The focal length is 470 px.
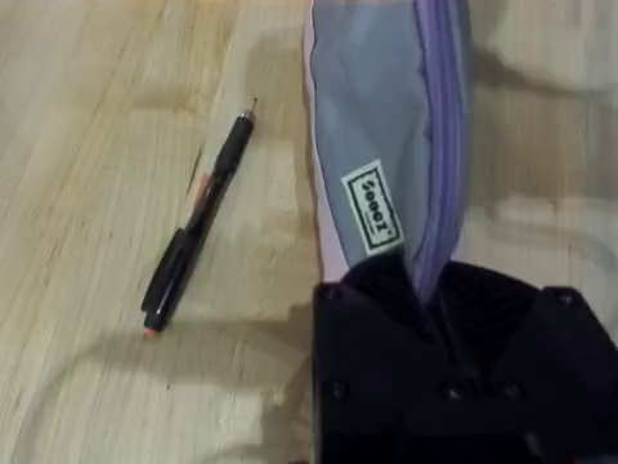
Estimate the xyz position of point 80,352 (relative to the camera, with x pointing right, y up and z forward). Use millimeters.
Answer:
(-113, -60, 231)

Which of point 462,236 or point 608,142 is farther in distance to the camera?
point 608,142

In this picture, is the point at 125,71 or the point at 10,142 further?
the point at 125,71

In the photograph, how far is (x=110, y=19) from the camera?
11.69 inches

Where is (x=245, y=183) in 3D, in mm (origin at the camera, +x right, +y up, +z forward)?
(-36, 27, 267)

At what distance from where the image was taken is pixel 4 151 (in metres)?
0.263

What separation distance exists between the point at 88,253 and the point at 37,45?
0.459 ft

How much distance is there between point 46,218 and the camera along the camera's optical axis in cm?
25.2

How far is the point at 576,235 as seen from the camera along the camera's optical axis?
0.271 meters

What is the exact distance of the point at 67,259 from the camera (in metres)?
0.245

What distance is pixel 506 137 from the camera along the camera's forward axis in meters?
0.289

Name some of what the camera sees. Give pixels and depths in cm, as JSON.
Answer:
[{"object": "bag", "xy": [376, 142], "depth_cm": 21.2}]

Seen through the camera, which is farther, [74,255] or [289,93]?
[289,93]

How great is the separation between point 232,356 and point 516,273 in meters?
0.161

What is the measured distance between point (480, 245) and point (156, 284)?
177 millimetres

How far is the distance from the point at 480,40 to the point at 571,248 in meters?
0.147

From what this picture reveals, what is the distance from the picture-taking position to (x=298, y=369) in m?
0.236

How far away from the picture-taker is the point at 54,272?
0.243m
